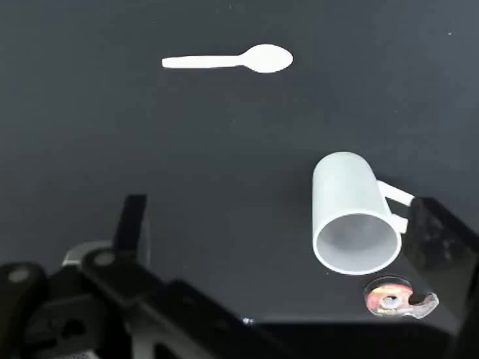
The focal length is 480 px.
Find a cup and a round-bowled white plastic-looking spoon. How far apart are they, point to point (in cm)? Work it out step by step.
Cup: at (358, 228), depth ≈ 55.0 cm
Round-bowled white plastic-looking spoon: at (264, 59), depth ≈ 52.7 cm
Gap in the image plane ≈ 22.0 cm
Depth gap = 55.0 − 52.7 = 2.3 cm
Straight-line distance = √(gap in the image plane² + depth gap²) = √(22.0² + 2.3²) = 22.1 cm
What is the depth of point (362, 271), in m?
0.50
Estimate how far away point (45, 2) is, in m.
0.54
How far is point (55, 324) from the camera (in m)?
0.11
